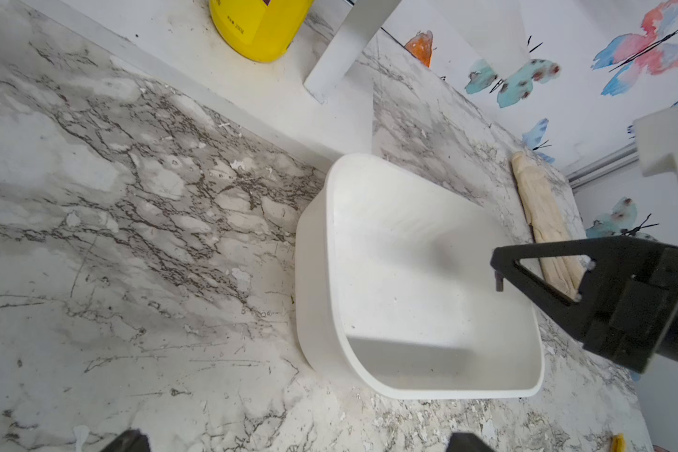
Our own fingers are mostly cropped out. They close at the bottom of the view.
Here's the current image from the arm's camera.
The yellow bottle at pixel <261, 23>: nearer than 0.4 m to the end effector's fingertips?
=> Yes
